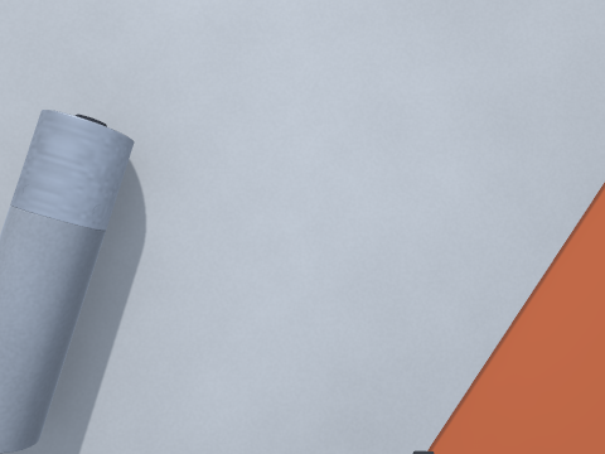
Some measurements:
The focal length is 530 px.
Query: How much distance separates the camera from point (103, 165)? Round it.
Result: 11cm.
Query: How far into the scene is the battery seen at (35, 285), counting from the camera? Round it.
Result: 10cm.
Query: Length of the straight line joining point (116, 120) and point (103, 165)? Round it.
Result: 2cm.
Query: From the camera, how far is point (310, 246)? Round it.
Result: 12cm.
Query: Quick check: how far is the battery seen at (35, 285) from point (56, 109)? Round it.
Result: 4cm.
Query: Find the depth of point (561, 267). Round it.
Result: 12cm.
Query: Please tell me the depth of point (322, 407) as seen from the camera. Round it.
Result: 12cm.
